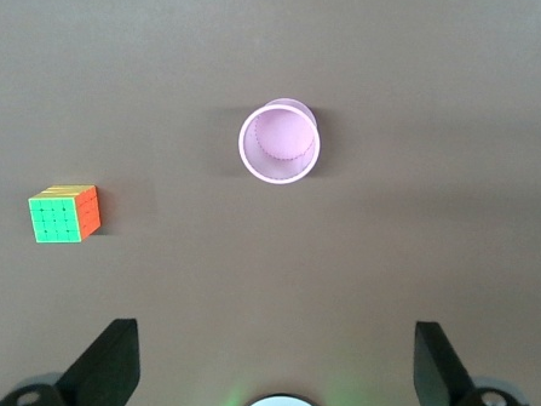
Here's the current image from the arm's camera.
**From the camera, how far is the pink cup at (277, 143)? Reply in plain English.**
Around 61.0 cm.

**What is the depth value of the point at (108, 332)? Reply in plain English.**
It's about 14.7 cm away.

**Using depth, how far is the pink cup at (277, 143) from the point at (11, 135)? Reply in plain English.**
It's about 36.4 cm.

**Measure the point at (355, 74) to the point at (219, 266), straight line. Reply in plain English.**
Around 32.4 cm, point to point.

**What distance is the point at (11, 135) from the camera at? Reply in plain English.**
65.6 cm or so.

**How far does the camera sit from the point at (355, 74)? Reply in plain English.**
Approximately 58.1 cm.

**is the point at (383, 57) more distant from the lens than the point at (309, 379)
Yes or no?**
no

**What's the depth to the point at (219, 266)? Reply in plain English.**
Estimated at 68.1 cm.

